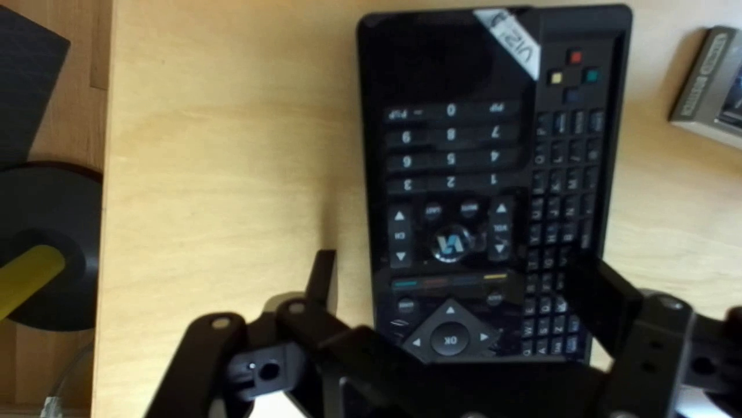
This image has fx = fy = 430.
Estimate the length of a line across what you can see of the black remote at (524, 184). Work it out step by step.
Real size ≈ 8.3 cm
Endpoints: (366, 188), (611, 182)
Size in pixels = √((611 - 366)² + (188 - 182)²) = 245 px
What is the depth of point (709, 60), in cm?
16.2
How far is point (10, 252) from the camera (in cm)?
80.0
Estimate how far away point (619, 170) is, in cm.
17.6
